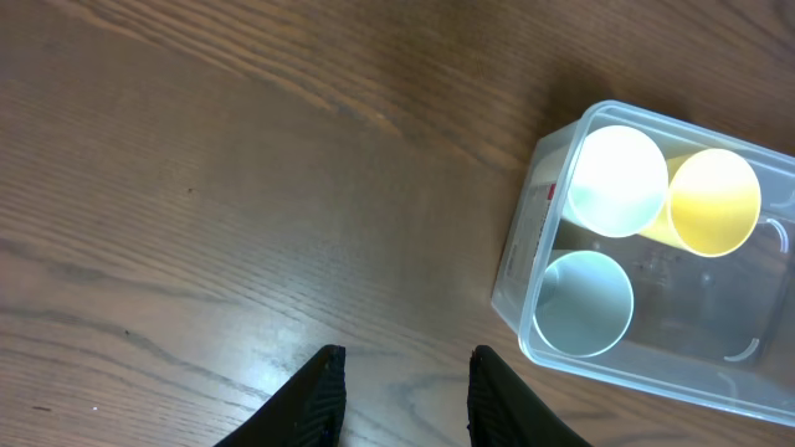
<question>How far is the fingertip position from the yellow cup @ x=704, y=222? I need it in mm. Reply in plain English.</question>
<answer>Distance from the claw tips to the yellow cup @ x=704, y=222 is estimated at 304 mm.</answer>
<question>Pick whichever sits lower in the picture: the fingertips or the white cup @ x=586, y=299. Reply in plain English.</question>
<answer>The fingertips are lower in the picture.</answer>
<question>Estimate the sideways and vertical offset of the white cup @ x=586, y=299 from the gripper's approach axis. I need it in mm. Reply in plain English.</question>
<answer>Aligning the claw with the white cup @ x=586, y=299 in the gripper frame takes 151 mm to the right and 126 mm down.</answer>
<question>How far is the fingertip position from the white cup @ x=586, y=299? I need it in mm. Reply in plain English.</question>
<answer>Distance from the claw tips to the white cup @ x=586, y=299 is estimated at 277 mm.</answer>
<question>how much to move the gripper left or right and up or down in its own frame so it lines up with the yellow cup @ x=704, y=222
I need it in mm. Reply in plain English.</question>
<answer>The sideways and vertical offset from the gripper's axis to the yellow cup @ x=704, y=222 is 225 mm to the right and 57 mm down.</answer>
